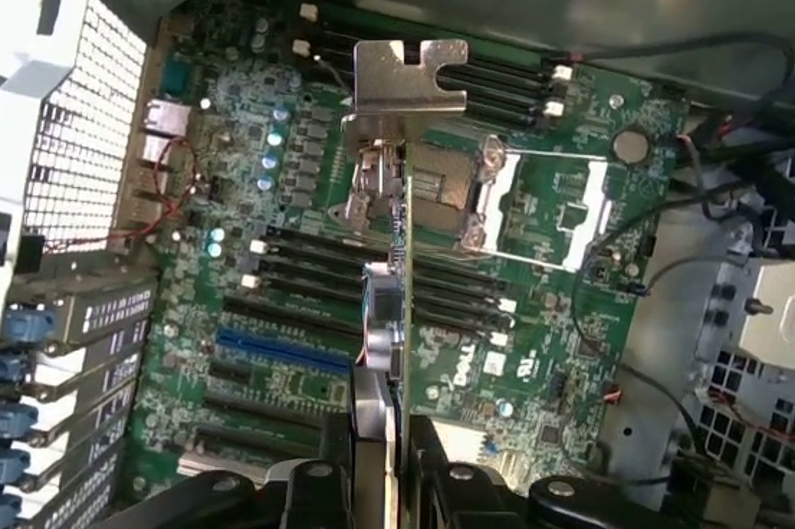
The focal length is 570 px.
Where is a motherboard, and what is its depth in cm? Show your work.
Location: (266, 247)
Edges: (148, 237), (631, 319)
Span in pixels = √((631 - 148)² + (319 - 237)²) = 490 px
Physical span ≈ 29.1 cm
Depth = focal length · physical span / span in pixels = 570 · 29.1 / 490 = 33.9 cm
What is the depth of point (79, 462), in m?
0.287
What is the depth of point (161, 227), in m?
0.338
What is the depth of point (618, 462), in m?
0.357
